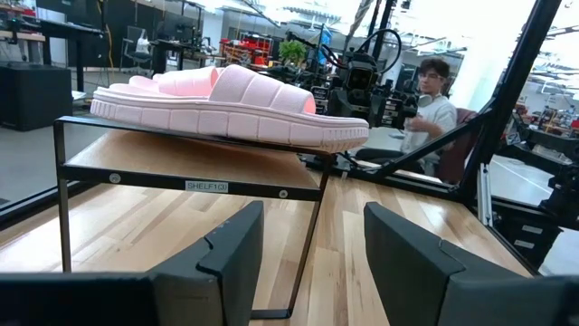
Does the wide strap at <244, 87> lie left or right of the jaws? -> left
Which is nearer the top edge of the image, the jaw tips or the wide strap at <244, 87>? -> the wide strap at <244, 87>
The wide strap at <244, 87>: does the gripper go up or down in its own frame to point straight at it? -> up
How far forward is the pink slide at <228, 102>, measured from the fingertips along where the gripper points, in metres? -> 0.128 m
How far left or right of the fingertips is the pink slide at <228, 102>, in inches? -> 2.3 in to the left
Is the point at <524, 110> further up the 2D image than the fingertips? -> yes
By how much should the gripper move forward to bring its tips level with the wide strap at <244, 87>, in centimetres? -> 13.5 cm
